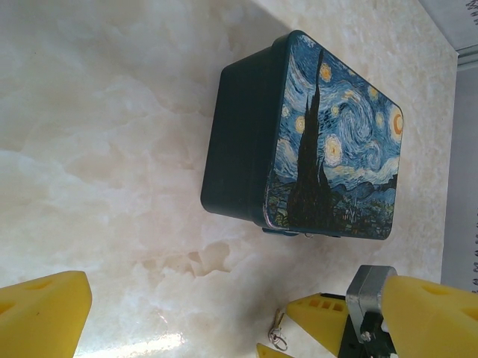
Q: Could a parallel gripper set to 0.26 m close around the tin? Reply YES or NO.
A: YES
Q: Distance of the tin from the lens?
A: about 0.21 m
